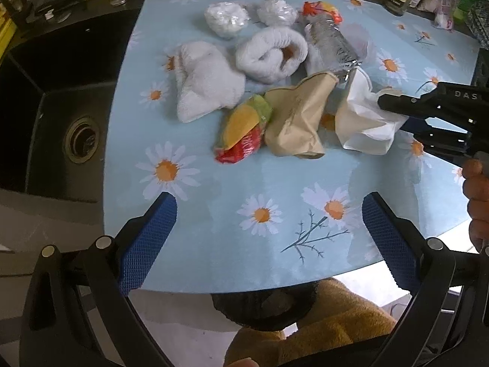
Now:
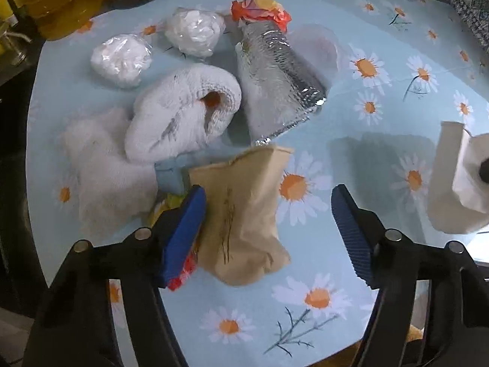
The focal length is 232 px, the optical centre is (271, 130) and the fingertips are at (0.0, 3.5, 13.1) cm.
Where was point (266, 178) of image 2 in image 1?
[320, 89]
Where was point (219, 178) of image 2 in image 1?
[288, 94]
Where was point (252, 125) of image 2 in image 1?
[309, 72]
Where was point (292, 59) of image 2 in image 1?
[341, 38]
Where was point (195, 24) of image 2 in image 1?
[282, 8]
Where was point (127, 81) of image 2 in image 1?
[229, 32]
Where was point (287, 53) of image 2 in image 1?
[338, 34]
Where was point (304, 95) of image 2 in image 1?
[345, 56]
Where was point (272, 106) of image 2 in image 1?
[324, 60]
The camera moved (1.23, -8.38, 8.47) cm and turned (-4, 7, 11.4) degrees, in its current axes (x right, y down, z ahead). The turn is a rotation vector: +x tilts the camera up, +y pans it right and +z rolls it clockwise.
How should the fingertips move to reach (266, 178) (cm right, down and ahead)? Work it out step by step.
In image 1: (320, 89)
Lens distortion: small
Without the rotation = (320, 89) rotated by (4, -7, -11.4) degrees = (281, 67)
Shift in y = 67 − 178 = -111 px
Pixels from centre = 67 − 130 = -63 px
Depth = (focal length × move down − pixels from centre × move ahead) ÷ shift = (232 × (-8.38) − (-63) × 8.47) ÷ (-111) = (-1944.16 − (-533.61)) ÷ (-111) = -1410.55 ÷ (-111) = 12.7 cm
Right of the camera = (x − centre x) × depth ÷ focal length = (266 − 271) × 12.7 ÷ 232 = -0.3 cm
Down from the camera = (y − centre y) × depth ÷ focal length = (178 − 130) × 12.7 ÷ 232 = 2.6 cm
Offset = (right, down, depth) − fingertips = (-0.3, 2.6, 12.7) − (0.0, 3.5, 13.1) = (-0.3, -0.9, -0.4) cm
If I closed now, would that point be between the fingertips? yes
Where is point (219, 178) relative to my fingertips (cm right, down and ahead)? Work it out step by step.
In image 1: (288, 94)
Lens distortion: small
Without the rotation = (288, 94) rotated by (4, -7, -11.4) degrees = (251, 77)
Shift in y = 77 − 178 = -101 px
Pixels from centre = 77 − 130 = -53 px
Depth = (focal length × move down − pixels from centre × move ahead) ÷ shift = (232 × (-8.38) − (-53) × 8.47) ÷ (-101) = (-1944.16 − (-448.91)) ÷ (-101) = -1495.25 ÷ (-101) = 14.8 cm
Right of the camera ≈ -3.4 cm
Down from the camera ≈ 3.2 cm
Offset = (right, down, depth) − fingertips = (-3.4, 3.2, 14.8) − (0.0, 3.5, 13.1) = (-3.4, -0.3, 1.7) cm
If I closed now, would that point be between the fingertips? no
